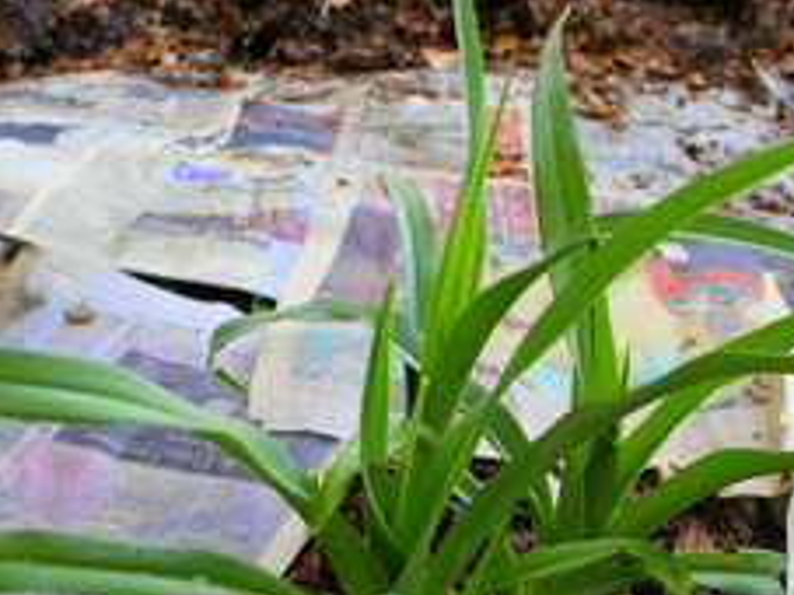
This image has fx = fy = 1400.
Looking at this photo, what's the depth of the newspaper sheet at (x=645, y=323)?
102.4 cm
